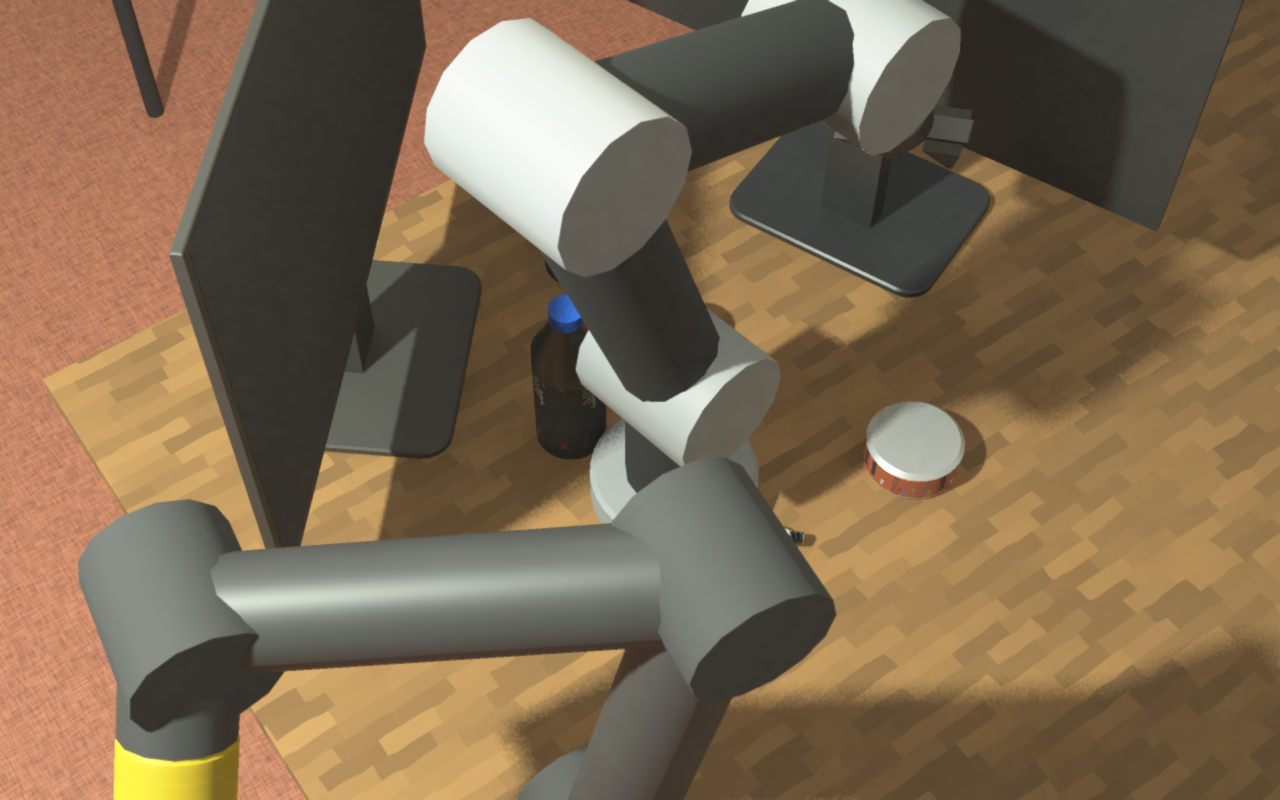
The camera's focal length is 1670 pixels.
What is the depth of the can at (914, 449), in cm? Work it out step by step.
Physical size ≈ 8.4 cm
Edge pixels: (865, 436), (960, 462)
Size in pixels = √((960 - 865)² + (462 - 436)²) = 98 px
Depth = focal length × physical size / size in pixels = 1670 × 8.4 / 98 = 143.1 cm
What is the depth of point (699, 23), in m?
1.596
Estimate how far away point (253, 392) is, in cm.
112.7
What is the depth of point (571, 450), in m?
1.455
